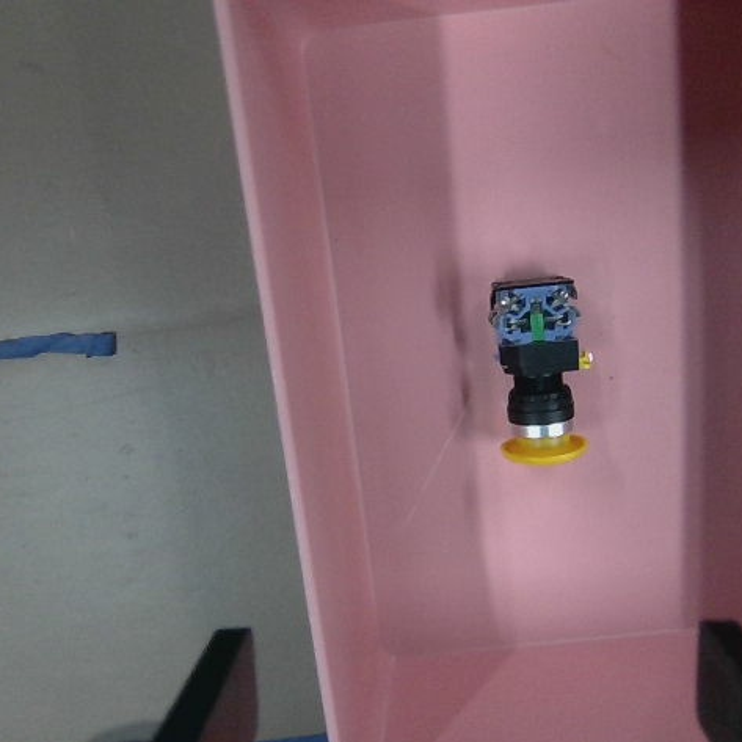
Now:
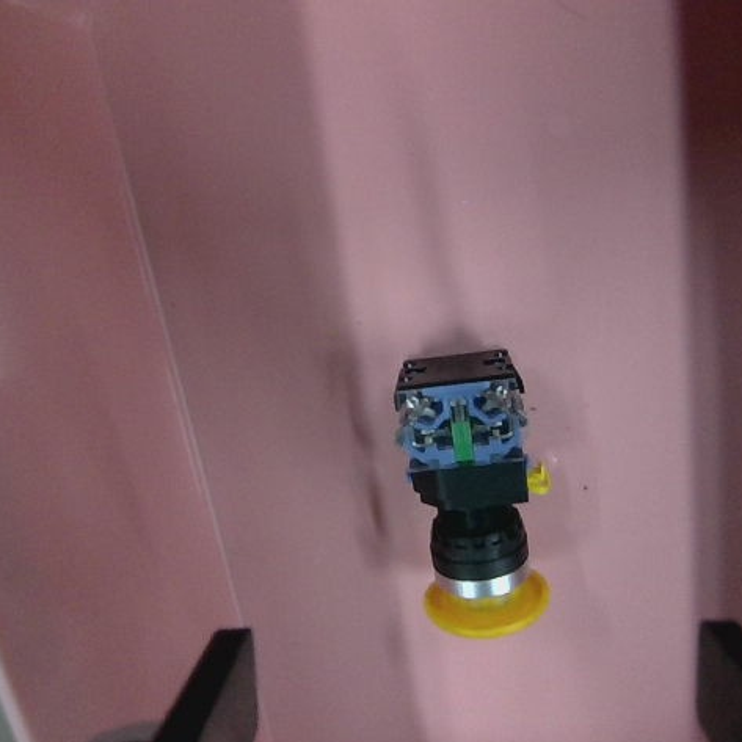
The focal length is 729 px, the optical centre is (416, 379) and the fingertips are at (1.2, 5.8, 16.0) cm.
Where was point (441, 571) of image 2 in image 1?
[514, 421]
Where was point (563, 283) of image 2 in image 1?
[602, 232]
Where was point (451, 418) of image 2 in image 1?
[530, 311]
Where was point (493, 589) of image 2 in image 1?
[551, 432]
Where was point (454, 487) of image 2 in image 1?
[530, 357]
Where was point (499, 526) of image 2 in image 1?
[558, 388]
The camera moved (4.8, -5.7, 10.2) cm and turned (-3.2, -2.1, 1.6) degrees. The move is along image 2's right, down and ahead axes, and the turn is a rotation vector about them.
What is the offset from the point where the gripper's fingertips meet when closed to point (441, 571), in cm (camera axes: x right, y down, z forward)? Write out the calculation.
In image 1: (514, 421)
Lens distortion: small
Without the rotation = (514, 421) rotated by (3.2, 2.1, -1.6) degrees = (542, 377)
Disparity in y = 377 − 571 = -194 px
Pixels from centre = 377 − 379 = -2 px
Depth = (focal length × move down − pixels from centre × move ahead) ÷ disparity = (729 × (-5.7) − (-2) × 10.2) ÷ (-194) = (-4155.3 − (-20.4)) ÷ (-194) = -4134.9 ÷ (-194) = 21.3 cm
Right of the camera = (x − centre x) × depth ÷ focal length = (441 − 416) × 21.3 ÷ 729 = 0.7 cm
Down from the camera = (y − centre y) × depth ÷ focal length = (571 − 379) × 21.3 ÷ 729 = 5.6 cm
From the fingertips = (right, down, depth) − fingertips = (0.7, 5.6, 21.3) − (1.2, 5.8, 16.0) = (-0.5, -0.2, 5.3) cm
Between the fingers? no
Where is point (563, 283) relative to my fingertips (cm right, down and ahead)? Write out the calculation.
In image 1: (602, 232)
Lens distortion: small
Without the rotation = (602, 232) rotated by (3.2, 2.1, -1.6) degrees = (629, 182)
Disparity in y = 182 − 283 = -101 px
Pixels from centre = 182 − 379 = -197 px
Depth = (focal length × move down − pixels from centre × move ahead) ÷ disparity = (729 × (-5.7) − (-197) × 10.2) ÷ (-101) = (-4155.3 − (-2009.4)) ÷ (-101) = -2145.9 ÷ (-101) = 21.2 cm
Right of the camera = (x − centre x) × depth ÷ focal length = (563 − 416) × 21.2 ÷ 729 = 4.3 cm
Down from the camera = (y − centre y) × depth ÷ focal length = (283 − 379) × 21.2 ÷ 729 = -2.8 cm
From the fingertips = (right, down, depth) − fingertips = (4.3, -2.8, 21.2) − (1.2, 5.8, 16.0) = (3.1, -8.6, 5.2) cm
Between the fingers? no
